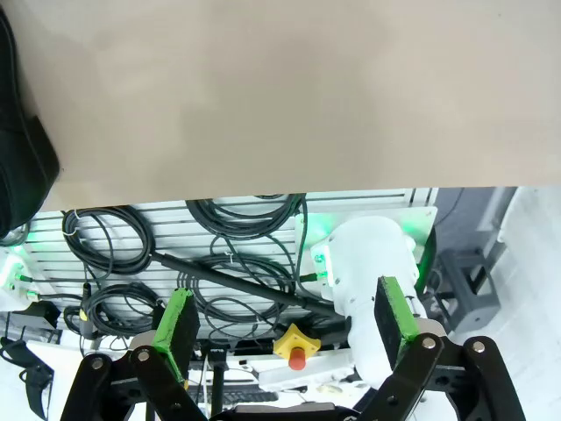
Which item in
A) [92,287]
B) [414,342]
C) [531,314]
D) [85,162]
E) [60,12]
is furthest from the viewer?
[531,314]

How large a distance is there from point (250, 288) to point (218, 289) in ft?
0.28

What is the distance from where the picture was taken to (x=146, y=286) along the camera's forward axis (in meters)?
0.62

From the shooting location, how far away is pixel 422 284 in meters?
0.49

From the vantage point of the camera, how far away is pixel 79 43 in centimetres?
19.1

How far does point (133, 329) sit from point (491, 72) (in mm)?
840

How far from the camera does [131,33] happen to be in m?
0.19

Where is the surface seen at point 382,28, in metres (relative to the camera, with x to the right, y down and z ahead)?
(0.076, -0.142, 0.200)

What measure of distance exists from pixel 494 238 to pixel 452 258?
30.5 centimetres

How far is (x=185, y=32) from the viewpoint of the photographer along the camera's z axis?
19.9cm

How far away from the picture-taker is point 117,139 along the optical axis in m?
0.25

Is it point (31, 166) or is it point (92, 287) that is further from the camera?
point (92, 287)

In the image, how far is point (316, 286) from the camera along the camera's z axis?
1.996 ft

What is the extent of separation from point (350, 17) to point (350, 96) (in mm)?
64

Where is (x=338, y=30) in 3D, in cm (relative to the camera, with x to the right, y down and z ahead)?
(4.2, -13.8, 20.3)

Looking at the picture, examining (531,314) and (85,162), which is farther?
(531,314)

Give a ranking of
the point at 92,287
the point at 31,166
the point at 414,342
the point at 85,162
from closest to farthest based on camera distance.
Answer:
1. the point at 414,342
2. the point at 31,166
3. the point at 85,162
4. the point at 92,287

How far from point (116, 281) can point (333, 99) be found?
0.57 metres

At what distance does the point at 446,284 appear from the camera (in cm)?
167.9

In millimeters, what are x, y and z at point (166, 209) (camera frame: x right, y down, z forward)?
(-187, -14, 495)

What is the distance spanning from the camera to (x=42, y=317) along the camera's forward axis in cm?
62.1

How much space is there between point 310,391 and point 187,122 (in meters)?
0.79

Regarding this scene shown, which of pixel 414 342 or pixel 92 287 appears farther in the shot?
pixel 92 287
